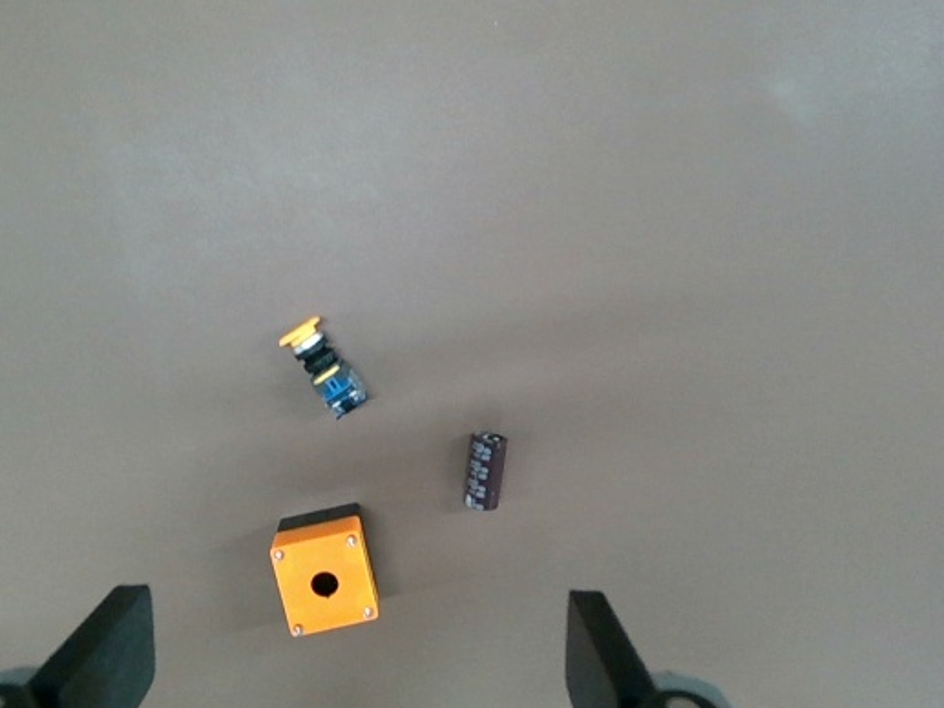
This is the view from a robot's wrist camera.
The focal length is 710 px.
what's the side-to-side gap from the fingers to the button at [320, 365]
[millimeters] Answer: left by 60mm
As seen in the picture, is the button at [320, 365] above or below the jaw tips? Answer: above
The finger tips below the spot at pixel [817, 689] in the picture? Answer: no
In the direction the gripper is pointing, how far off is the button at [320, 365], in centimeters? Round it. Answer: approx. 41cm
